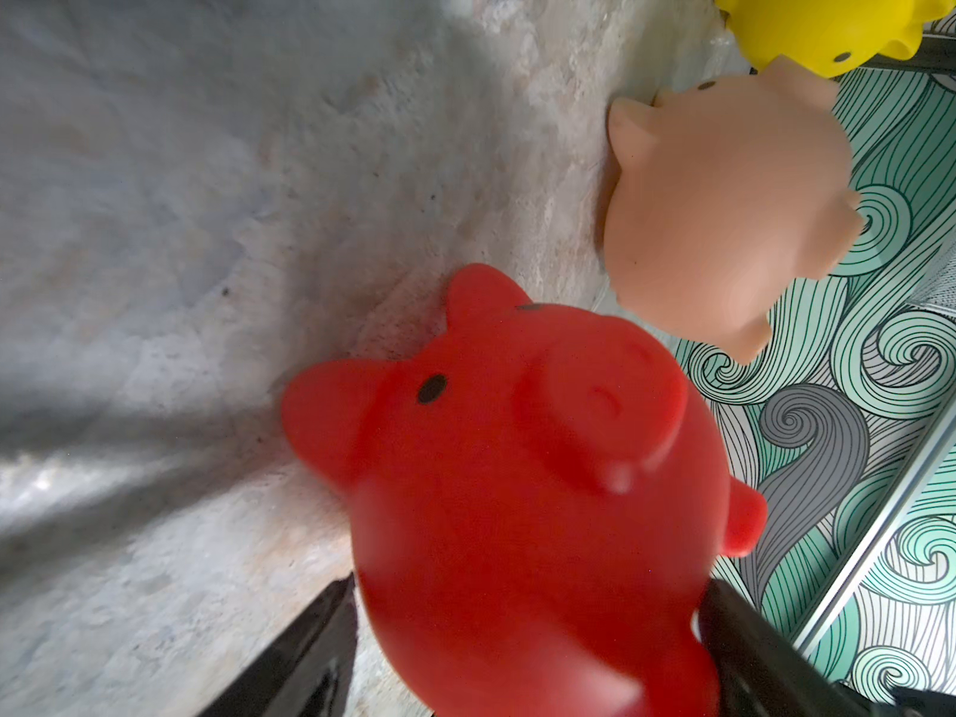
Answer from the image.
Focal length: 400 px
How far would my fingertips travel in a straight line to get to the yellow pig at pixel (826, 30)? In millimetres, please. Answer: about 298 millimetres
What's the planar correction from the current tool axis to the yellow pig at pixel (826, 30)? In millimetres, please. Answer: 164 millimetres right and 141 millimetres up
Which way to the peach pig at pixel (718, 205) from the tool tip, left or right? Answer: right
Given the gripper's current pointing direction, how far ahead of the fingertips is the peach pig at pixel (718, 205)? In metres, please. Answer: about 0.115 metres
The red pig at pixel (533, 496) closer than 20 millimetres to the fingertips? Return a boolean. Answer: false
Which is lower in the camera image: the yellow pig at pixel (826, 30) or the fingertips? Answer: the fingertips
